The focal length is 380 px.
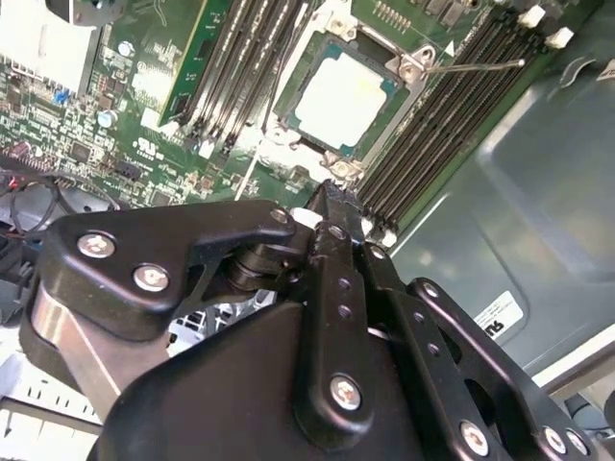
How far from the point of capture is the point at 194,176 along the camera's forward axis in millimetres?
257

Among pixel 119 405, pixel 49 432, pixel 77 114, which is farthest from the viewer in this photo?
pixel 49 432

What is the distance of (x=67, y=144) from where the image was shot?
247 mm

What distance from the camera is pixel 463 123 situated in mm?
232

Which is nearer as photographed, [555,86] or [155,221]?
[155,221]

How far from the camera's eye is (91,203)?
0.28m

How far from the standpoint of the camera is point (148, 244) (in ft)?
0.25

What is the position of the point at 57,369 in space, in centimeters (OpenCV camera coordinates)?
(-4.9, 2.8, 7.5)

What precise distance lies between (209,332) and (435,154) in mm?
184

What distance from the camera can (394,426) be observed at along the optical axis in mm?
69

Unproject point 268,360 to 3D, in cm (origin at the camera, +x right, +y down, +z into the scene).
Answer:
(-0.7, 2.4, 6.9)

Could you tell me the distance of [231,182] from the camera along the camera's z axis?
0.26 m

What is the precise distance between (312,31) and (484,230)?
0.468ft

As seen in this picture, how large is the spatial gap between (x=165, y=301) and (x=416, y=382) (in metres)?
0.05

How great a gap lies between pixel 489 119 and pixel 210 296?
0.21 meters

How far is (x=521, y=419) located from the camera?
0.277 feet

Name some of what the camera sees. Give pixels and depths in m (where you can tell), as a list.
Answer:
- thin wire locking lever (462,67)
- cpu (341,96): 0.219 m

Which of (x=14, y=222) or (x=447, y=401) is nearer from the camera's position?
(x=447, y=401)
